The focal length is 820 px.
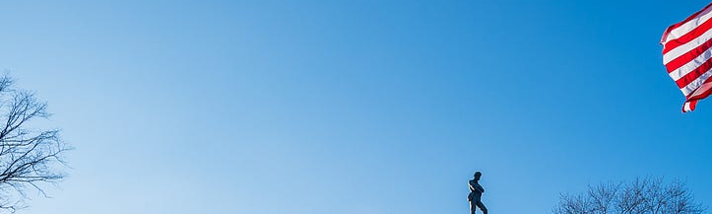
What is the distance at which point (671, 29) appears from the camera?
9931 mm

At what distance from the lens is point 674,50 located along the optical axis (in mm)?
9726

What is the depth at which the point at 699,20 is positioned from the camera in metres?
9.44

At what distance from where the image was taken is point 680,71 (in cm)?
955

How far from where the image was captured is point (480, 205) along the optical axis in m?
20.7

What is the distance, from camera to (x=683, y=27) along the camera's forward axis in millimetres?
9660
